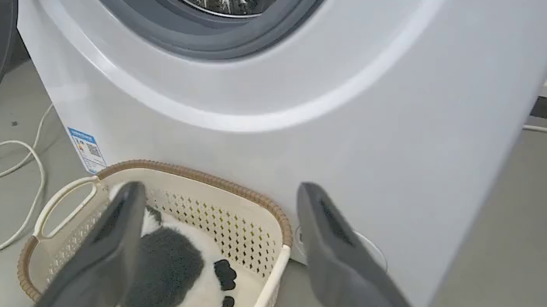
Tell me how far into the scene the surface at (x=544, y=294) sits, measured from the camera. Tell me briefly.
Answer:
About 545 mm from the camera.
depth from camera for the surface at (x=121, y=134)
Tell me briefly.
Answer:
Maybe 547 mm.
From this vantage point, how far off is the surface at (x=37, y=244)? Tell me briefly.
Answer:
Approximately 425 mm.
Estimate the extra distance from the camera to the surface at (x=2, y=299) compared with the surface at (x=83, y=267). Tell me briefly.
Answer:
It's 447 mm deeper.
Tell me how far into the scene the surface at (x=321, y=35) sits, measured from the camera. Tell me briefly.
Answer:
It's about 338 mm away.
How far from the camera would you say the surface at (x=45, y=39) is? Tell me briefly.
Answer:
It's about 486 mm away.
